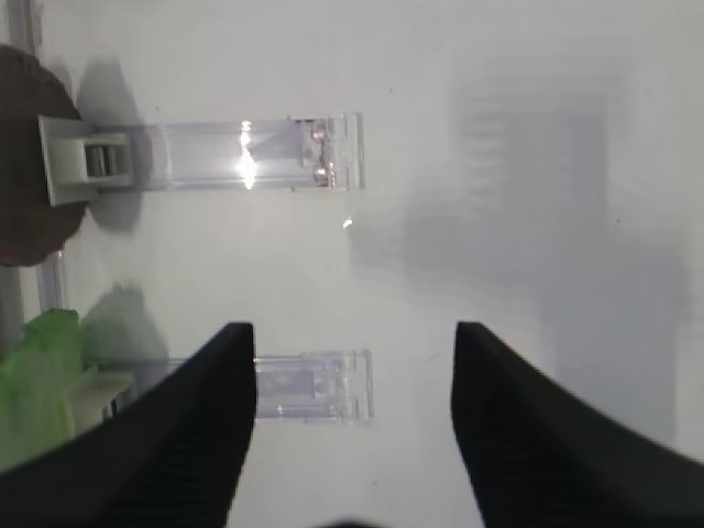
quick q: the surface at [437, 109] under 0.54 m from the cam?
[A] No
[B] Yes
B

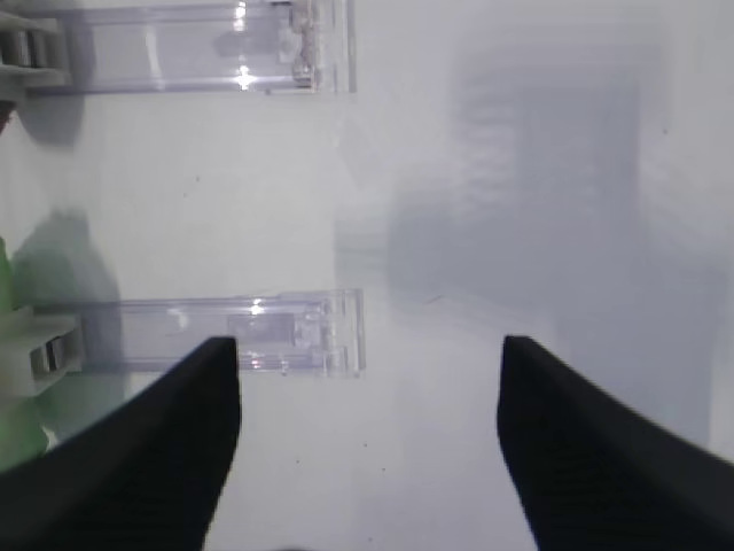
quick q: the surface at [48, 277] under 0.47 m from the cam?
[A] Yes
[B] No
A

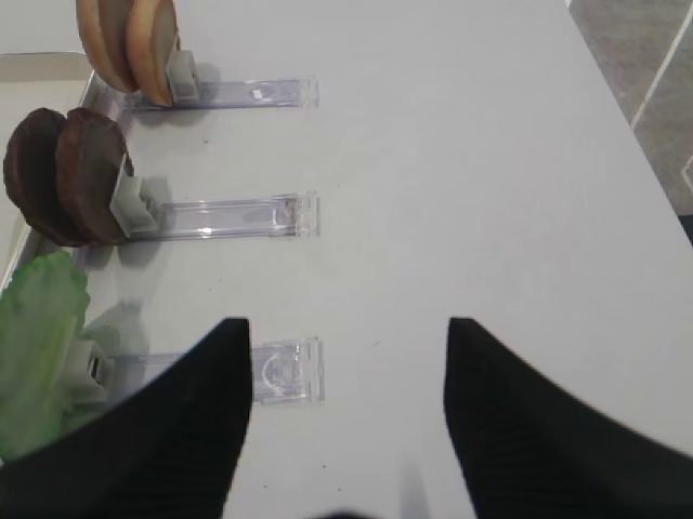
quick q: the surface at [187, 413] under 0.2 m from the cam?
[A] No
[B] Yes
B

